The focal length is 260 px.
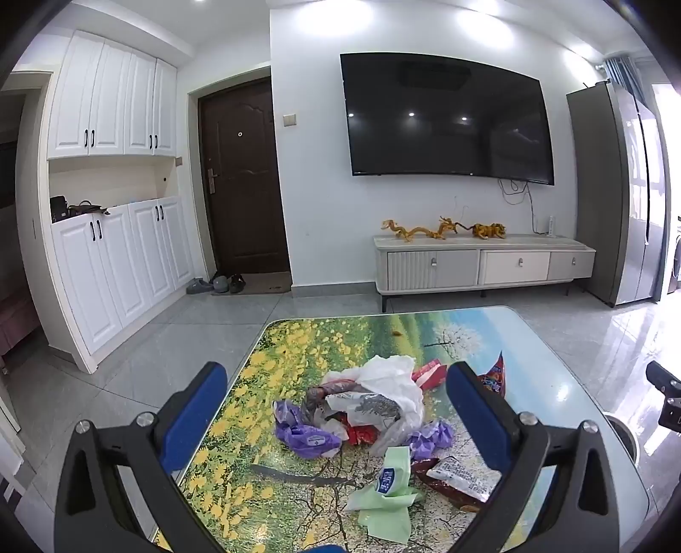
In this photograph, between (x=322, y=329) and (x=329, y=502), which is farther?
(x=322, y=329)

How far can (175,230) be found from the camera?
6.736 feet

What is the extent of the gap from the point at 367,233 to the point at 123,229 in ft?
5.835

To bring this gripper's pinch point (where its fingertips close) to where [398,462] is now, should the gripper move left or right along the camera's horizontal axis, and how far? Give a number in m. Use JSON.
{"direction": "right", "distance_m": 0.055}

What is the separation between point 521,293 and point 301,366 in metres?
1.830

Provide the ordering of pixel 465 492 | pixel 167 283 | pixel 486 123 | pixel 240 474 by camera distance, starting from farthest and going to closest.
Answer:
pixel 167 283 → pixel 486 123 → pixel 240 474 → pixel 465 492

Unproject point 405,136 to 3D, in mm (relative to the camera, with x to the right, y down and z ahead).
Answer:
(428, -938, 1397)

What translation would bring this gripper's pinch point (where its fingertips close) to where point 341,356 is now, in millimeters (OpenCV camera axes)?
(7, 89, 327)

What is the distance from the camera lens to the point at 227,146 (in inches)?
83.44

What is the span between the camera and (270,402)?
1.179 ft

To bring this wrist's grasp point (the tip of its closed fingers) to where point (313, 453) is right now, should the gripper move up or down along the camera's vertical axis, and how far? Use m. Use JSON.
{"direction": "down", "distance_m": 0.151}

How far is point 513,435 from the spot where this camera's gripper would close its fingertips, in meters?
0.092

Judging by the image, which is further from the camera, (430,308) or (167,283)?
(167,283)

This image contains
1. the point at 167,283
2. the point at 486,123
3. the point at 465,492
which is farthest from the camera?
the point at 167,283

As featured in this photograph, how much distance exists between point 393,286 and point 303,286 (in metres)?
0.690

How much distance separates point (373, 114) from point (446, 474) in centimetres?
171.4

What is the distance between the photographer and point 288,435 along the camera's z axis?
26.1 cm

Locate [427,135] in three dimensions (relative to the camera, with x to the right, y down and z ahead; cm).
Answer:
(56.8, -95.4, 138.4)

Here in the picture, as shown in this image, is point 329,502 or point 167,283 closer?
point 329,502

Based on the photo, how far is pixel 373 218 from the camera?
166.5 cm

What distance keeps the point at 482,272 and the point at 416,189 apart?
671 mm

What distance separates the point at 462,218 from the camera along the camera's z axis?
1.606 meters

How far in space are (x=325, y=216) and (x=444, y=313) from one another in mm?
1296

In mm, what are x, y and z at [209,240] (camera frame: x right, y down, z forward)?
(-1292, -470, 2404)

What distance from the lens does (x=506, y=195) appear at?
1521 millimetres

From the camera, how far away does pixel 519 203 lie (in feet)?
5.003

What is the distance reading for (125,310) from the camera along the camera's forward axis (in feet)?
4.679
